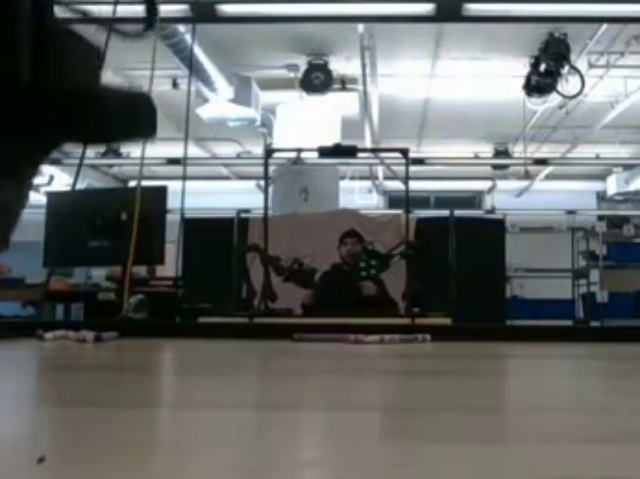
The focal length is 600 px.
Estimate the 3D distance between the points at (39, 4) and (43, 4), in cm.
0.2
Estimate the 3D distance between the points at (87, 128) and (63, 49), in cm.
9.5
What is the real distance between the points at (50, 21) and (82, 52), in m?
0.03
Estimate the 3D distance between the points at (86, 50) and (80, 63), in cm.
0.9
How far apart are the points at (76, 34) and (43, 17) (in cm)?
2.8
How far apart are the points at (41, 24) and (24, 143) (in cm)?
7.5
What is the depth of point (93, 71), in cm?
37.3
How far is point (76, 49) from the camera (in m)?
0.35
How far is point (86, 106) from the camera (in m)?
0.28
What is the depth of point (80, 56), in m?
0.36
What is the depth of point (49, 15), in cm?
32.7
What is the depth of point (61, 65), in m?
0.35
